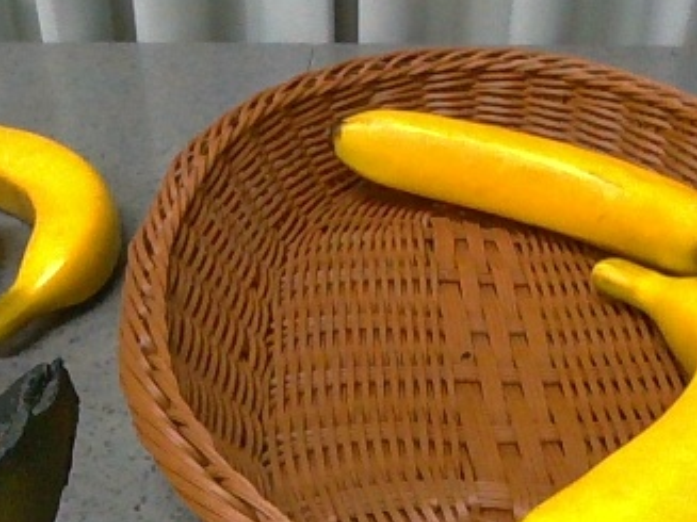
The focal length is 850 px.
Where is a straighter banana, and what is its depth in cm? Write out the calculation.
Location: (538, 186)
Opposite edges: (534, 225), (560, 142)
Span in the image = √((560 − 534)² + (225 − 142)²) = 87 px
Physical span ≈ 3.9 cm
Distance = focal length × physical span ÷ span in the image = 850 × 3.9 ÷ 87 = 38.1 cm
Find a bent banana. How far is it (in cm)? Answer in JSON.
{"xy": [668, 482], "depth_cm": 21.9}
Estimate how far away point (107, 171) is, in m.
0.48
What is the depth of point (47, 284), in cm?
34.6
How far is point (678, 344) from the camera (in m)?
0.30
